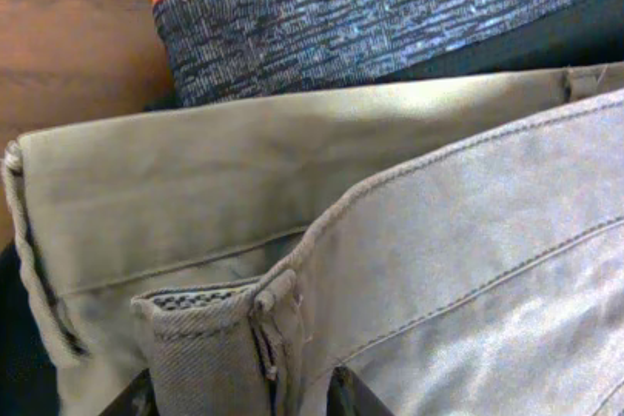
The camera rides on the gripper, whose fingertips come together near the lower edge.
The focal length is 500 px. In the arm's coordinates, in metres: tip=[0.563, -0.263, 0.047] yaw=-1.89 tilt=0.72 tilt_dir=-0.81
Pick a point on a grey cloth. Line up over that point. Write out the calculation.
Grey cloth: pixel (319, 23)
Where the gripper would land: (247, 407)
Gap right in the image ~ 0.024 m
Gap up in the image ~ 0.093 m
Image right, in the arm's axes = (cos(yaw), sin(yaw)) = (cos(-1.89), sin(-1.89)) = (-0.314, -0.949)
Image up, in the arm's axes = (-sin(yaw), cos(yaw)) = (0.949, -0.314)
Move = gap right * image right + gap up * image up = 0.024 * (-0.314, -0.949) + 0.093 * (0.949, -0.314) = (0.081, -0.052) m
Target = tip + move = (0.563, -0.263) + (0.081, -0.052) = (0.644, -0.315) m
Length of the move = sqrt(0.081**2 + (-0.052)**2) = 0.096 m
Lined up before the move (within 0.02 m)? 0.096 >= 0.02, so no
